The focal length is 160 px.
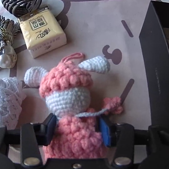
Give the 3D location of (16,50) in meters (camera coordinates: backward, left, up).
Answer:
(-0.222, 0.106, 0.053)

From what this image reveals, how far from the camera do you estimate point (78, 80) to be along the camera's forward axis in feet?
0.41

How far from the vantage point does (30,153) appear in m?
0.06

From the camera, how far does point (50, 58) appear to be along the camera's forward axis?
8.29 inches

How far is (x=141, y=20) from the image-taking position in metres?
0.23

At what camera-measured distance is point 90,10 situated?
246 millimetres

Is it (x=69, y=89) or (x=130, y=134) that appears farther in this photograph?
(x=69, y=89)

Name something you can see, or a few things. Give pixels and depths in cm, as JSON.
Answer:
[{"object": "pearl", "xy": [5, 61], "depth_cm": 18.4}, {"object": "pink yarn toy", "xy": [69, 96], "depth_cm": 12.2}, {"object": "yellow tissue pack", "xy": [42, 34], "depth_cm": 19.6}, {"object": "black box", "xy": [159, 67], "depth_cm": 14.7}]

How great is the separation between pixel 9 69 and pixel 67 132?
0.15 m

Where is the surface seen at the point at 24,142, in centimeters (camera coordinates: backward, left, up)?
(-7.0, 3.0, -2.9)

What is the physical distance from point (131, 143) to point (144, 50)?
6.04 inches

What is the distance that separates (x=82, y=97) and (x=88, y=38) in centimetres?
12.3

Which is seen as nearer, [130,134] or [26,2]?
[130,134]

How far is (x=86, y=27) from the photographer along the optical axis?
0.23m

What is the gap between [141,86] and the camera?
0.19m

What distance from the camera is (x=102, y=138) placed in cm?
11.5

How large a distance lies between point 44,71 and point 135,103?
0.11 meters

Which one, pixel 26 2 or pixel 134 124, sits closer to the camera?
pixel 134 124
